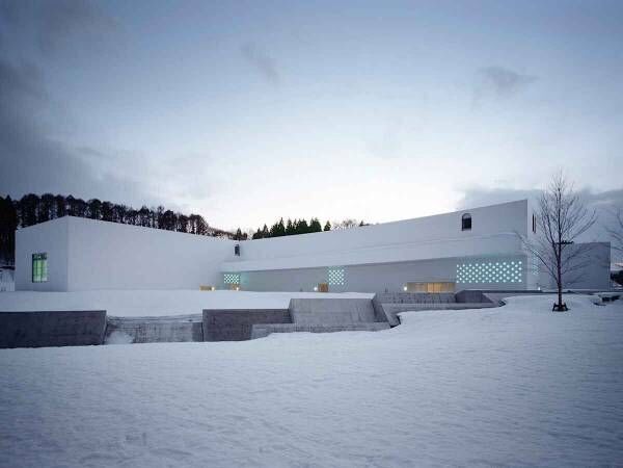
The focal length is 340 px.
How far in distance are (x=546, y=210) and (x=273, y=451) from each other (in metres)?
15.3

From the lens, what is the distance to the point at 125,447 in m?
2.76

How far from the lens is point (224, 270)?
3653cm

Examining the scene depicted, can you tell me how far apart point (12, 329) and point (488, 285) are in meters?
24.3

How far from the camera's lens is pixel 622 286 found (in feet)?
128

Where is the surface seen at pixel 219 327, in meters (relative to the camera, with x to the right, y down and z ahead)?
(-3.67, 3.71, 13.76)

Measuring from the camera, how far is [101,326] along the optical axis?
41.9 ft

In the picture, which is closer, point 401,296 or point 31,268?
point 401,296

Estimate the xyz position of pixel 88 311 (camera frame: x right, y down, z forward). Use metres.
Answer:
(-8.40, 2.92, 12.98)

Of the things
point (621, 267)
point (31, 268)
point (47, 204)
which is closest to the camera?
point (31, 268)

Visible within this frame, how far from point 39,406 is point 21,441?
996mm

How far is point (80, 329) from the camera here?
12.3 m

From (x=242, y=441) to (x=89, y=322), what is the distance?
12431mm

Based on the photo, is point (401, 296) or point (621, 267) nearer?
point (401, 296)

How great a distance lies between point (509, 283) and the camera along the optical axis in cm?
2145

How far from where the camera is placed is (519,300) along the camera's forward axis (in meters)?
15.0

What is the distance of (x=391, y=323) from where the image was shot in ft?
40.0

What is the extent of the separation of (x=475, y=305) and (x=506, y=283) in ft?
30.2

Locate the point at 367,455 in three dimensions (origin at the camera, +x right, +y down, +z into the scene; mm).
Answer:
(422, 1678, 2619)

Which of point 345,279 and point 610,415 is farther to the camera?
point 345,279

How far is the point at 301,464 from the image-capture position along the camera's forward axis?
8.17ft

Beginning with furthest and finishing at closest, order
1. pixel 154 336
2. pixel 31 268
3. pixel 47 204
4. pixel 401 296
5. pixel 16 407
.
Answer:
pixel 47 204 > pixel 31 268 > pixel 401 296 > pixel 154 336 > pixel 16 407

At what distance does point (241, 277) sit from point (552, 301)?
28835mm
